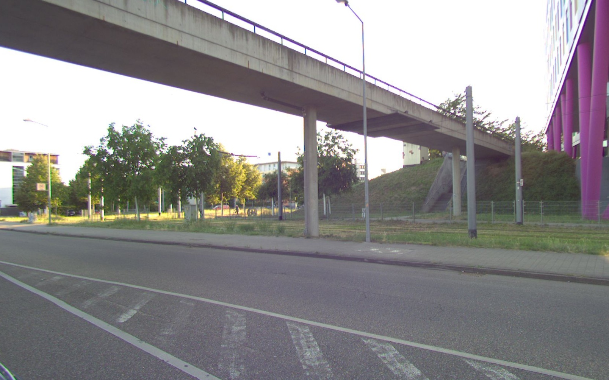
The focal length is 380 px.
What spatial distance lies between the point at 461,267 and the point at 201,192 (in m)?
19.6

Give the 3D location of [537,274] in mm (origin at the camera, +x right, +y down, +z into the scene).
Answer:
(4987, 1765, 7833)

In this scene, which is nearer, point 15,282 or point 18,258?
point 15,282

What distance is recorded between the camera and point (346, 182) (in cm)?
3344

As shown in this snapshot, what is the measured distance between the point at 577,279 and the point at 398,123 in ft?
49.8

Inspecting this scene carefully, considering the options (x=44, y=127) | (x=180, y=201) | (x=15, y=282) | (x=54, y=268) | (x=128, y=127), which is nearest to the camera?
(x=15, y=282)

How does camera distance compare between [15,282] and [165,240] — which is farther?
[165,240]

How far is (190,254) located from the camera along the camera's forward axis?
12.4 metres

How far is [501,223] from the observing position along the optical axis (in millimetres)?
21893

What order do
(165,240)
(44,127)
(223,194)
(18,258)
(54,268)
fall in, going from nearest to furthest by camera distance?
1. (54,268)
2. (18,258)
3. (165,240)
4. (44,127)
5. (223,194)

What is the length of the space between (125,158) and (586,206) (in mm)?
32545

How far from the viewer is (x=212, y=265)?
10.1m

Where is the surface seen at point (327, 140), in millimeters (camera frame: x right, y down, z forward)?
(2179, -4353, 34315)

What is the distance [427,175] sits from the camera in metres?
42.0

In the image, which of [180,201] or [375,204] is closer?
[180,201]

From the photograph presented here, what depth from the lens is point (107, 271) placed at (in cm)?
903

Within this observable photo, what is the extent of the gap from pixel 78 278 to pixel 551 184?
3408 cm

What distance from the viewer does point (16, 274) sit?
8796mm

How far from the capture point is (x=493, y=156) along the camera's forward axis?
37.6 metres

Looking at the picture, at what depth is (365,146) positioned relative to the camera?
14.3 metres

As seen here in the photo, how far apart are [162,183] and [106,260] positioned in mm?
13774

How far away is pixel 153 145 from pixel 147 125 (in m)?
1.61

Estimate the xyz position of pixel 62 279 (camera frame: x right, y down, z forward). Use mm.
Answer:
(-5018, 1810, 8008)
